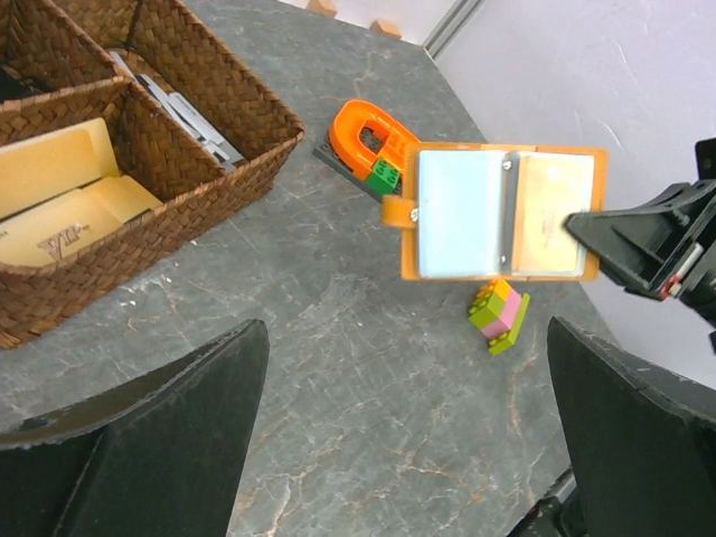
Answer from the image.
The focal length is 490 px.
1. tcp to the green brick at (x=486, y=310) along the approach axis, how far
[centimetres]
22.4 centimetres.
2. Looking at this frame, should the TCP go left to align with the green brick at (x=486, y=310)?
No.
